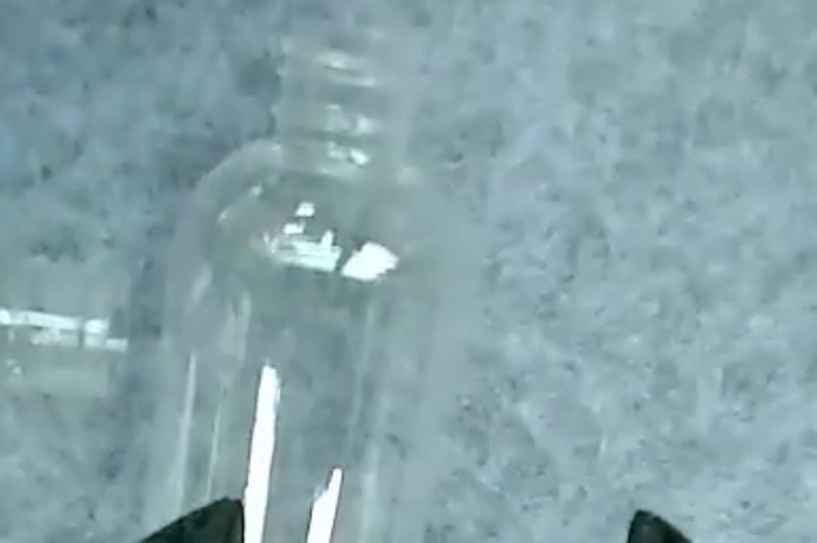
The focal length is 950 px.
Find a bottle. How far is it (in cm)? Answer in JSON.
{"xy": [317, 270], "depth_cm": 15.3}
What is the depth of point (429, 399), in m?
0.160
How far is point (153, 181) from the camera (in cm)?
14.8
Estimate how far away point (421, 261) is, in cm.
15.3
